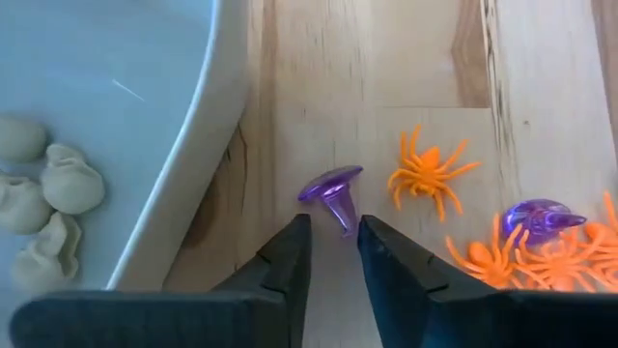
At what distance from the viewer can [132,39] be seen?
111 mm

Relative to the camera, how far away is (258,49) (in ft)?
0.377

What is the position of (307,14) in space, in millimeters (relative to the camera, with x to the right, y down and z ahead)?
(-1, -61, 117)

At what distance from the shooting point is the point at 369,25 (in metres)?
0.117

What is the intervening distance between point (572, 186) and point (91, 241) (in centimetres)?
16.4

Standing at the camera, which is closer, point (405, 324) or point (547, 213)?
point (405, 324)

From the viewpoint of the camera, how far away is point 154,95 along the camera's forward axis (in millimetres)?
109

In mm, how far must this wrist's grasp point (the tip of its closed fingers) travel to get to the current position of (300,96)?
50

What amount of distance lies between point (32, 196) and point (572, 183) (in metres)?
0.179

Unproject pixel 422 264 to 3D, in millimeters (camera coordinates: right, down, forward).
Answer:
(25, 20, 70)

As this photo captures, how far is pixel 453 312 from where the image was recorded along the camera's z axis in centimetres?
5.2

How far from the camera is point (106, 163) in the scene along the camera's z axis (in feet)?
0.345

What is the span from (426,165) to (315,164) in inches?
1.51

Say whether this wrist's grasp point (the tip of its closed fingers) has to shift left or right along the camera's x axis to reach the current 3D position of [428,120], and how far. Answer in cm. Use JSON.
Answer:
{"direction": "right", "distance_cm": 3.2}

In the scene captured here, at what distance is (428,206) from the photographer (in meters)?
0.106

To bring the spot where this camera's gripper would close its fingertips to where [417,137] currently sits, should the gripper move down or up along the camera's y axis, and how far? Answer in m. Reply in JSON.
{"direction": "up", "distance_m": 0.033}

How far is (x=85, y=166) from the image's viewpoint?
0.332 ft

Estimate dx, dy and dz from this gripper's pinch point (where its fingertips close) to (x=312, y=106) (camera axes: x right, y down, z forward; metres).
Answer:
(-0.010, -0.044, 0.002)

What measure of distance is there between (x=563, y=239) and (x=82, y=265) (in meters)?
0.158

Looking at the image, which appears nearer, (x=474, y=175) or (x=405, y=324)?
(x=405, y=324)

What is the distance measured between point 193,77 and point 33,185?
0.204 feet

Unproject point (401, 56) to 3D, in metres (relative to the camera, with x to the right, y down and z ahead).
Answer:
(0.033, -0.044, 0.115)

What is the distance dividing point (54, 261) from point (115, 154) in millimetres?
37

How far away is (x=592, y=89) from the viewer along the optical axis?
113mm
